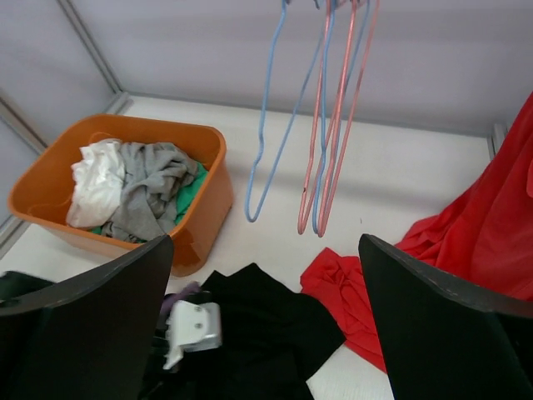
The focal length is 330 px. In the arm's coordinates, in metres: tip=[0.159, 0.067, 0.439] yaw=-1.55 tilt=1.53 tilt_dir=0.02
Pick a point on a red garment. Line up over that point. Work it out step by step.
Red garment: at (478, 241)
Where the gripper would land: (306, 381)
Gap right in the image ≈ 0.266 m
Gap up in the image ≈ 0.162 m
Image right, in the arm's axes = (cos(yaw), sin(yaw)) = (cos(-1.55), sin(-1.55)) = (0.021, -1.000)
Image up, in the arm's axes = (-sin(yaw), cos(yaw)) = (1.000, 0.021)
Move = gap right * image right + gap up * image up = 0.266 * (0.021, -1.000) + 0.162 * (1.000, 0.021) = (0.168, -0.263) m
Goal = tip + move = (0.159, 0.067) + (0.168, -0.263) = (0.327, -0.196) m
Distance to move = sqrt(0.168^2 + (-0.263)^2) = 0.312 m
Lined up already (within 0.02 m)? 0.312 >= 0.02, so no
